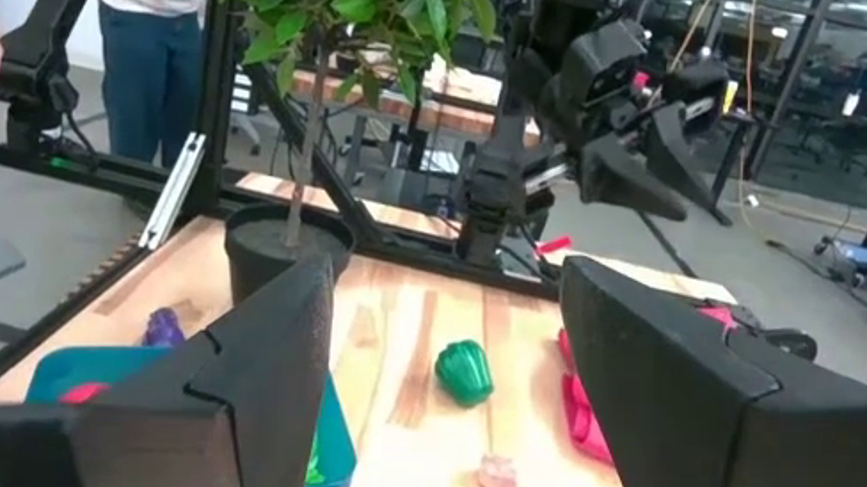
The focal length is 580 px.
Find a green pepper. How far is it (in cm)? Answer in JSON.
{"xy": [464, 363], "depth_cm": 50.4}
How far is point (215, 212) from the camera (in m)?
0.74
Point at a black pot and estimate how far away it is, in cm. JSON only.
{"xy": [258, 253], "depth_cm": 48.8}
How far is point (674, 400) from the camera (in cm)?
7.2
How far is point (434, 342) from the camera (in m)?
0.59
